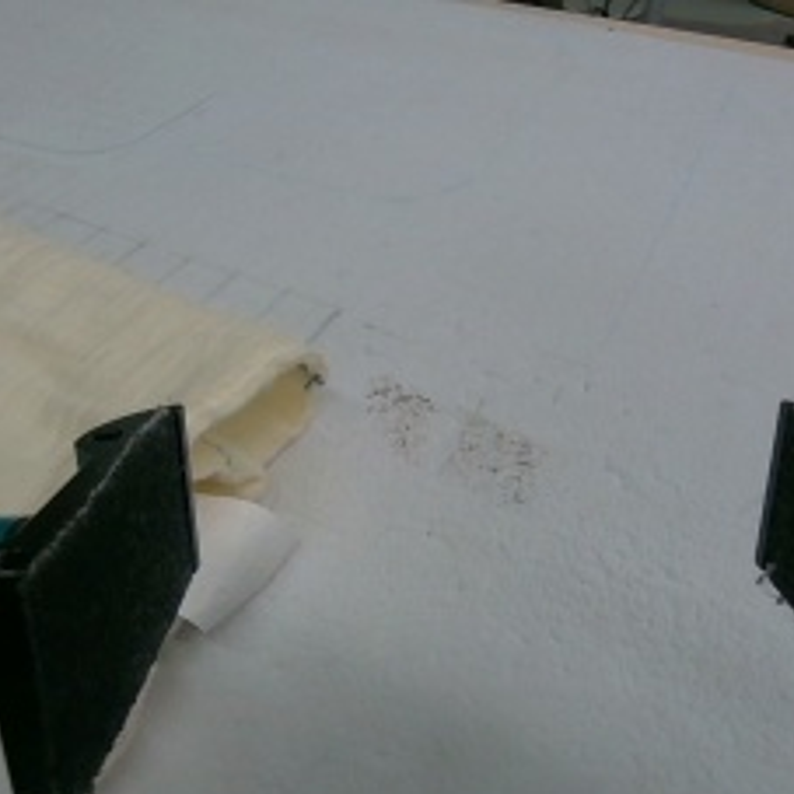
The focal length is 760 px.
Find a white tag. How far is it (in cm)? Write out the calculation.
Position in the image: (229, 568)
Endpoints: (235, 611), (249, 503)
Apparent span = √((249 - 235)² + (611 - 503)²) = 109 px
True span ≈ 2.4 cm
Depth = focal length · true span / apparent span = 760 · 2.4 / 109 = 16.7 cm
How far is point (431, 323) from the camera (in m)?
0.23
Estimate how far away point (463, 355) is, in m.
0.21
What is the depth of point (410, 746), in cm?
14.1
